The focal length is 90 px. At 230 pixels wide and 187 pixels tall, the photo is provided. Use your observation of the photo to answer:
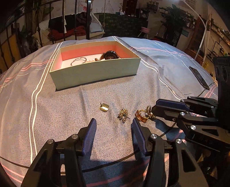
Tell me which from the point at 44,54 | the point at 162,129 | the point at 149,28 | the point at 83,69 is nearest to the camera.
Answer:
the point at 162,129

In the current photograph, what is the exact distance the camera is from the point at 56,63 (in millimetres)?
166

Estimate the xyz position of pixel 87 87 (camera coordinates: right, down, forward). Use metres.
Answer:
(-0.056, -0.019, 0.172)

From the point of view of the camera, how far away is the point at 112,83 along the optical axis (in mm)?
185

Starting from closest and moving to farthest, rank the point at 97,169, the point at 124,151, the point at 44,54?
the point at 97,169 → the point at 124,151 → the point at 44,54

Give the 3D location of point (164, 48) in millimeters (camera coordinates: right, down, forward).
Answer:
(319, -309, 440)

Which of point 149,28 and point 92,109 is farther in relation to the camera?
point 149,28

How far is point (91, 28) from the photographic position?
41.95 inches

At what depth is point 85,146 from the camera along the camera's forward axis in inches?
2.70

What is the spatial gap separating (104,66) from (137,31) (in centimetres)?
306.9

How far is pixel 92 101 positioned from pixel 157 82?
15.2 centimetres

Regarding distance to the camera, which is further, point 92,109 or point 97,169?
point 92,109

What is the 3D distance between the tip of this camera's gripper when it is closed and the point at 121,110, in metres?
0.02

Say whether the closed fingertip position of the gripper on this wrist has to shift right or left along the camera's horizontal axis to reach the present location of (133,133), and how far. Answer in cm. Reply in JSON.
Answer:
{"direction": "right", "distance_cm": 2.7}

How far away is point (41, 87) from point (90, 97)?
5.17 inches

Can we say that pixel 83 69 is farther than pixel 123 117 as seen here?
Yes

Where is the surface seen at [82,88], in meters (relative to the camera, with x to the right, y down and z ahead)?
(-0.065, -0.016, 0.168)

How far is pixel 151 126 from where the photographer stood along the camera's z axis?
126 millimetres

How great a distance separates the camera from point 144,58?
275 millimetres

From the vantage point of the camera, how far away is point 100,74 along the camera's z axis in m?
0.18

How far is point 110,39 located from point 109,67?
0.33m

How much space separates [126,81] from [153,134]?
0.14m

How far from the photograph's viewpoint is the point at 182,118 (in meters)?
0.08

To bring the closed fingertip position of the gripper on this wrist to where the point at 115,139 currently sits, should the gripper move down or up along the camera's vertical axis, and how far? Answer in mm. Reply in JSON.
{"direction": "down", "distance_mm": 23}

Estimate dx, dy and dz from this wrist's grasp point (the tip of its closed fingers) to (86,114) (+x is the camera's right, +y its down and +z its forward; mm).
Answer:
(-44, -7, 2)

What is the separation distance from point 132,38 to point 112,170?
0.62 metres

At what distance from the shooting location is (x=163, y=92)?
0.580ft
